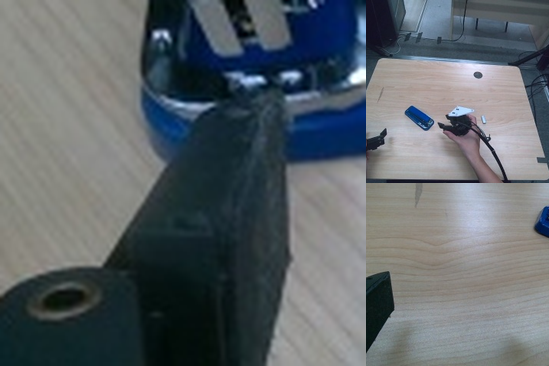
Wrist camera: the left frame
Estimate the distance between the camera and the spot at (303, 5). Measure in cm. Return JSON.
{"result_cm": 15.2}

Tell me the distance between the camera and the spot at (9, 142). Measure in cm. Return JSON.
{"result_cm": 19.3}

Estimate the camera's range to the spot at (158, 127). Measure in cm. Return JSON.
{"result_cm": 17.2}

